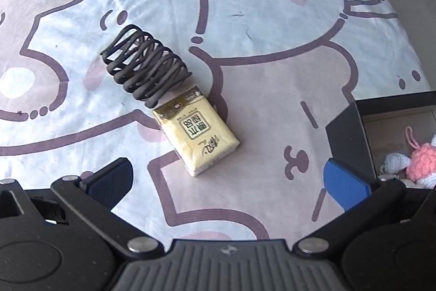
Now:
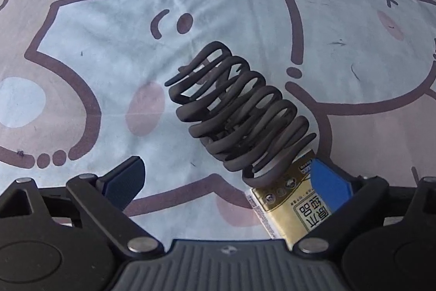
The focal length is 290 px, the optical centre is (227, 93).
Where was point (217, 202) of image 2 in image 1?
[138, 127]
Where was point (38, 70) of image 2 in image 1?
[29, 61]
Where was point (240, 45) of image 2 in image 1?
[158, 26]
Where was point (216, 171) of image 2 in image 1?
[138, 107]
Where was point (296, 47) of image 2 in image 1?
[201, 22]
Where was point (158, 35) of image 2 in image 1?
[104, 28]
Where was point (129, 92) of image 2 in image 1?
[86, 66]
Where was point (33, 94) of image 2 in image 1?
[26, 75]
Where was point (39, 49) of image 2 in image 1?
[29, 47]
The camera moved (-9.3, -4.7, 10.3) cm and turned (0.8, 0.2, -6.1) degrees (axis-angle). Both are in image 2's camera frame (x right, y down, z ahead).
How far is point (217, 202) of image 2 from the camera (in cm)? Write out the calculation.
Same point in image 1: (138, 127)
Lens distortion: too large to triangulate
Estimated depth ≈ 19.3 cm
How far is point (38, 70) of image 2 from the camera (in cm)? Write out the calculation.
Same point in image 1: (29, 61)
Lens distortion: too large to triangulate
Estimated depth ≈ 21.9 cm
